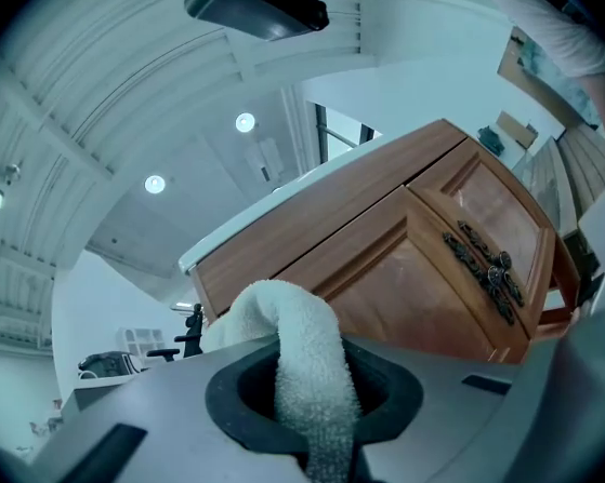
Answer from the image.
From the viewpoint of this photo, the cloth near <306, 380> is 6 centimetres away.
The z-distance from the camera to the wooden cabinet door near <395, 269> is 16 centimetres.
As for the point at <275, 267> and the point at <163, 226>, the farther away is the point at <163, 226>.
The photo places the point at <356, 370> at a depth of 6 centimetres.
Taking depth into account, the wooden cabinet door near <395, 269> and the cloth near <306, 380> are 14 centimetres apart.
The direct distance between the point at <210, 117> and the point at <433, 279> works out to 470 centimetres.
The point at <163, 226> lies at a distance from the point at <286, 119> of about 475 centimetres.
